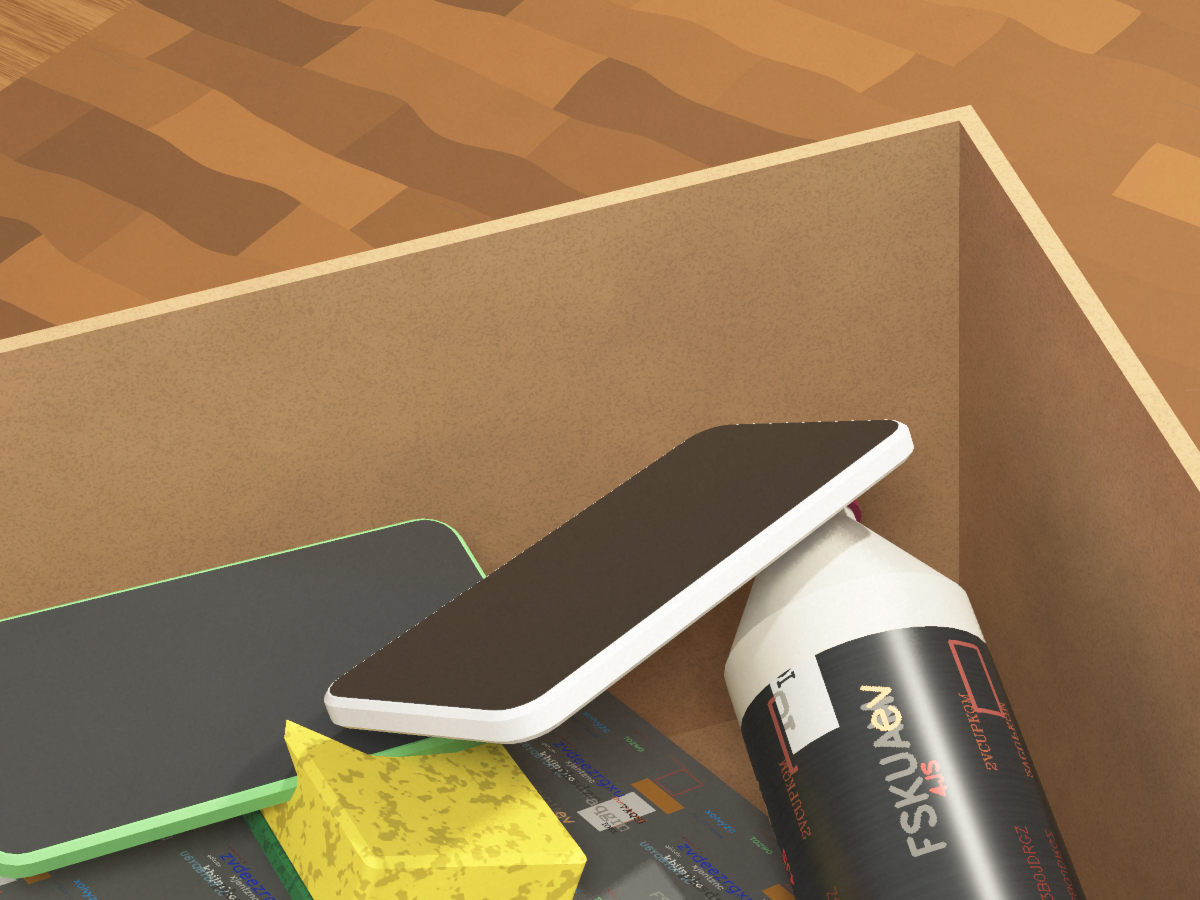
Along the camera's viewing axis, the bottle located at [886, 732] is 59.2 cm out.
Along the camera's viewing axis, the phone located at [615, 582] is 58.9 cm out.
Along the camera's viewing axis, the spot at pixel [1010, 570] is 72.8 cm out.
Along the camera's viewing axis, the spot at pixel [518, 694] is 54.3 cm out.
Along the camera's viewing axis, the spot at pixel [269, 430] is 67.5 cm out.
